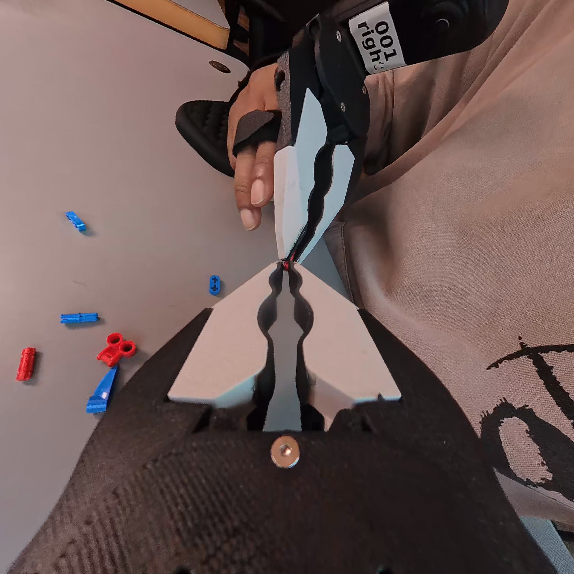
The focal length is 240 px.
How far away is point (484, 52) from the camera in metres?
0.218

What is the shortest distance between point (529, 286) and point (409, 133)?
22.6 centimetres

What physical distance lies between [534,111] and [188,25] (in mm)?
545

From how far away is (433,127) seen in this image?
0.236 m

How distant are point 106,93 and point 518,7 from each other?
1.273 feet

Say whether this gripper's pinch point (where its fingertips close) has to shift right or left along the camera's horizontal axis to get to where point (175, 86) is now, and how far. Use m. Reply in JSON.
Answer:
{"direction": "left", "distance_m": 0.149}

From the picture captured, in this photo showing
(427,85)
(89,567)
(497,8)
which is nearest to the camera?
(89,567)

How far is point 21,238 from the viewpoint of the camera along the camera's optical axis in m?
0.147

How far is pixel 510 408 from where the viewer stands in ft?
0.486

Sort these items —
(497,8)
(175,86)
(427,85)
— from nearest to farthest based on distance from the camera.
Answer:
(497,8)
(427,85)
(175,86)

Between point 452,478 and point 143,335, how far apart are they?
0.511ft

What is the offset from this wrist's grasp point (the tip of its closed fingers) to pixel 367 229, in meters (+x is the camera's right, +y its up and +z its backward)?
(0.086, 0.047, -0.105)

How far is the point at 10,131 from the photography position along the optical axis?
18.4cm

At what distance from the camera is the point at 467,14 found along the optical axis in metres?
0.125

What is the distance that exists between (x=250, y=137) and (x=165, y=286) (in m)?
0.116

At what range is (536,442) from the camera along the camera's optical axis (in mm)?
140

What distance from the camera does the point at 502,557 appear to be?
0.125ft

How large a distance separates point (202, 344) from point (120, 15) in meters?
0.561

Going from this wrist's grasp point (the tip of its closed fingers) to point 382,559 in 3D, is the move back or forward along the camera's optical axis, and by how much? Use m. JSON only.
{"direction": "back", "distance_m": 0.115}

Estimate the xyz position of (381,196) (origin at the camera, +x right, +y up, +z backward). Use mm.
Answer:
(98, 93, -248)

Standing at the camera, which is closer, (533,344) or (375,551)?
(375,551)

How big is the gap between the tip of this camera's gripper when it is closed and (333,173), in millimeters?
73

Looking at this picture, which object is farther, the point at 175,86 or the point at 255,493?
the point at 175,86

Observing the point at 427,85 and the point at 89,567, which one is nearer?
the point at 89,567

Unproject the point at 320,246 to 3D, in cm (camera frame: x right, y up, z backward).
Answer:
(3.7, 4.5, -26.5)

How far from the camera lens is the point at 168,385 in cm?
6.7

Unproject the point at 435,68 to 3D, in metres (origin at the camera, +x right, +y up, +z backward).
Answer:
(0.150, 0.221, -0.244)
